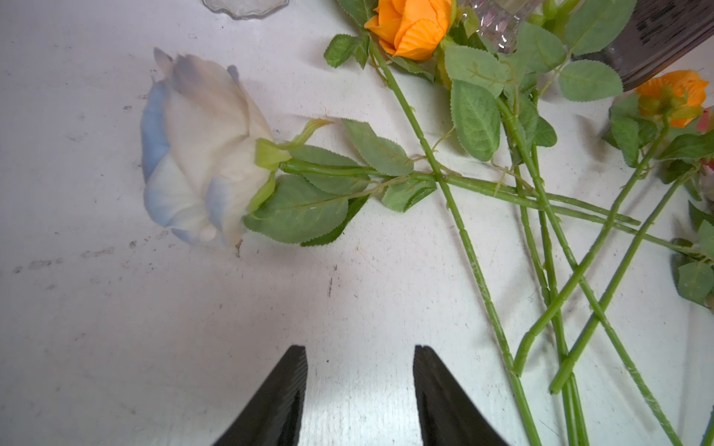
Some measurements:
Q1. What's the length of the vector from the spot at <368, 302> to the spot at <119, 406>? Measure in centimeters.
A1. Roughly 12.2 cm.

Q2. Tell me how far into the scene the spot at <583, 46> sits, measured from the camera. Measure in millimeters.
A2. Roughly 228 mm.

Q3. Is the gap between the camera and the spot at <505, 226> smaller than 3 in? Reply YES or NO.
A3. NO.

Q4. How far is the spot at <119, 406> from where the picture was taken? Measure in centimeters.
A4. Roughly 10.8 cm.

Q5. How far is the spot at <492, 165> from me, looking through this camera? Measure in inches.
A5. Roughly 8.4 in.

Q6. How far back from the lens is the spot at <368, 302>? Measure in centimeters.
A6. Roughly 15.4 cm.

